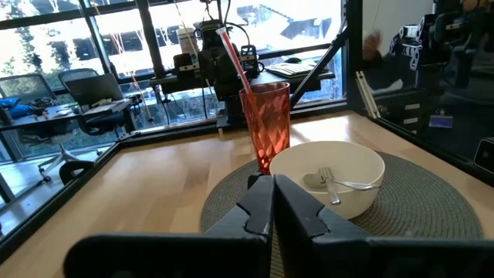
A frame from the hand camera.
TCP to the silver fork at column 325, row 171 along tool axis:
0.28m
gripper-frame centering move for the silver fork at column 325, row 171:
right by 0.11m, down by 0.13m
